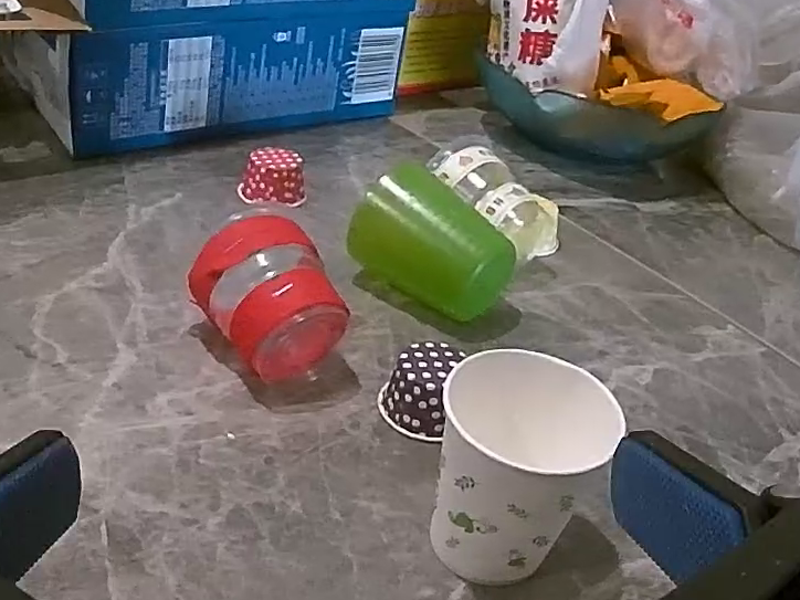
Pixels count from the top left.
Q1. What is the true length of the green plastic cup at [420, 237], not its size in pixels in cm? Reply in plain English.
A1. Roughly 10 centimetres.

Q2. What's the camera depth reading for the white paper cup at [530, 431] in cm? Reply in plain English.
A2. 33 centimetres from the camera.

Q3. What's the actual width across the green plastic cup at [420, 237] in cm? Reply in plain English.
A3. Probably around 6 centimetres.

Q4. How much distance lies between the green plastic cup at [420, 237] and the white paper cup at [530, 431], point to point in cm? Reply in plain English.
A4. ~17 centimetres

